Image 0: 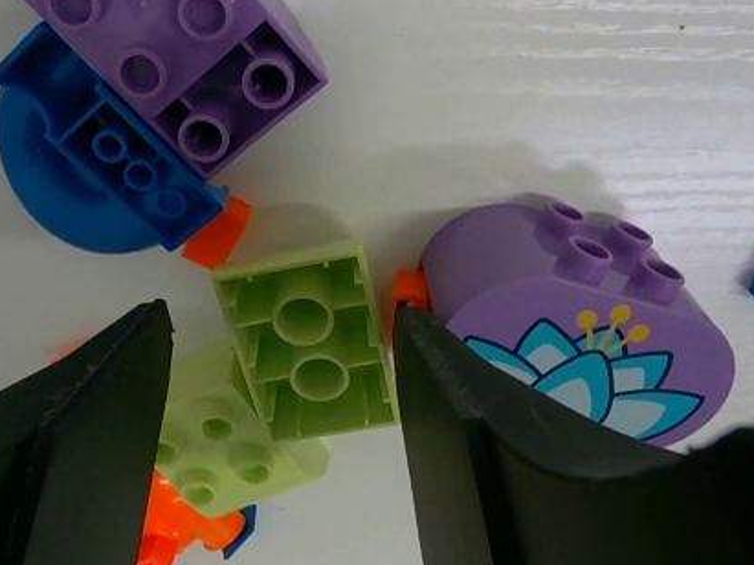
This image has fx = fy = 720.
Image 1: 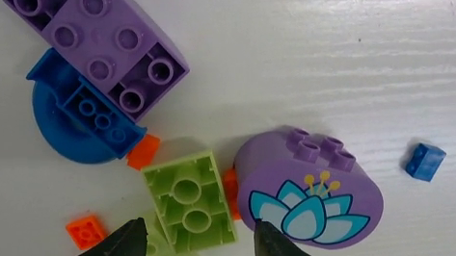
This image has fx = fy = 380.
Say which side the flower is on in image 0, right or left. right
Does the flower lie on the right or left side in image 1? right
